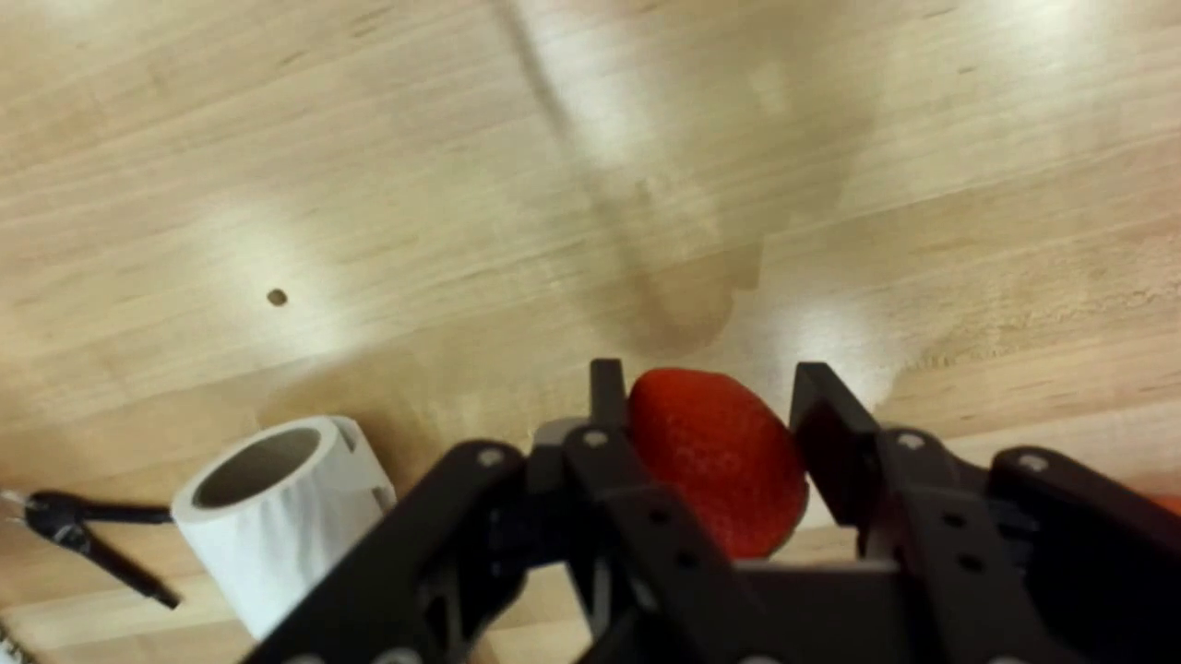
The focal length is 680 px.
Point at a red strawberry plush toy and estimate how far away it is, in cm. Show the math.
Position in the image: (711, 439)
Edges: (646, 372), (793, 528)
Size in pixels = √((793 − 646)² + (528 − 372)²) = 214 px
Physical size ≈ 4.8 cm
Depth = focal length × physical size / size in pixels = 680 × 4.8 / 214 = 15.3 cm
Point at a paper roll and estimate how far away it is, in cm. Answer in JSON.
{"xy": [289, 496], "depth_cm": 20.2}
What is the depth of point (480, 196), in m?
0.198
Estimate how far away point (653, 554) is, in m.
0.087
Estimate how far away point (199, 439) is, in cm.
24.9
